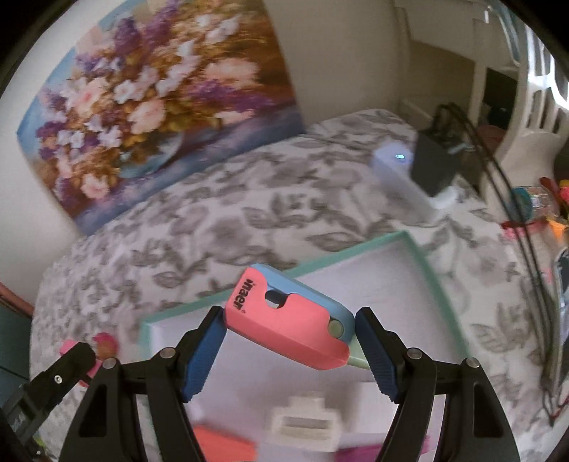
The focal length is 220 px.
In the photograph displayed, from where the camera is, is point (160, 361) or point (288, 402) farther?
point (288, 402)

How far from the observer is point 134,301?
0.250 m

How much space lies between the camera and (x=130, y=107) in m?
0.237

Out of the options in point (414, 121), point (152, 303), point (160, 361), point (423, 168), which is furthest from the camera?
point (414, 121)

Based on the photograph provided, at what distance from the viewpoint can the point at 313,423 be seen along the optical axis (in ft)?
0.419

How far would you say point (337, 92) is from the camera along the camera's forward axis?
355mm

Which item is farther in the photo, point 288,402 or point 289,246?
point 289,246

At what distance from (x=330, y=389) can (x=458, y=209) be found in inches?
9.82

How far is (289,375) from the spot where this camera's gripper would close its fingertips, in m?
0.082

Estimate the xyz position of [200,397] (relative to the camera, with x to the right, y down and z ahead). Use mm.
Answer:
(-89, 148, 170)

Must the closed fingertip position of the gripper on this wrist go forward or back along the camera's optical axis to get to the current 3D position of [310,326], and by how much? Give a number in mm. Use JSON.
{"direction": "back", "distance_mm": 20}

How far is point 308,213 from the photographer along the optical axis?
0.253 m

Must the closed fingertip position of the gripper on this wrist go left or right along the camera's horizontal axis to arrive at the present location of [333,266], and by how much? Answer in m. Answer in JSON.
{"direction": "right", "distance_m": 0.039}

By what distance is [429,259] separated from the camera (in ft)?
0.628

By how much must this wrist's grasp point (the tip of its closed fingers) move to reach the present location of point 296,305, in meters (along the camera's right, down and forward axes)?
(0.003, -0.008, -0.017)

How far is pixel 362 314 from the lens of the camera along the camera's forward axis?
10.7cm

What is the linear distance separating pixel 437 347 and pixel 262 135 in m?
0.384

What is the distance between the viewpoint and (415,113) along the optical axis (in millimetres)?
339

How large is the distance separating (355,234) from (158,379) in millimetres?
214

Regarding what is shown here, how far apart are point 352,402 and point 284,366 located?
7.0 centimetres

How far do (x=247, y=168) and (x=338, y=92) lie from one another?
10.16 inches

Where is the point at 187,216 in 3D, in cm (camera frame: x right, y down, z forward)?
(-15.4, -5.2, 30.5)

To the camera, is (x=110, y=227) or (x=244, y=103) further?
(x=110, y=227)

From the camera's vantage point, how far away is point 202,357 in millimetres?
80

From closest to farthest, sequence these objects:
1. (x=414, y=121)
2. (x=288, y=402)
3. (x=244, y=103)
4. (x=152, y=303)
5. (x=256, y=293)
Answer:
(x=256, y=293), (x=288, y=402), (x=152, y=303), (x=244, y=103), (x=414, y=121)

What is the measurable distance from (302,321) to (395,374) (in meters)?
0.056

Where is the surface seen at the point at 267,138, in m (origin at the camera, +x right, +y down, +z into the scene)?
(-0.036, -0.194, 0.343)
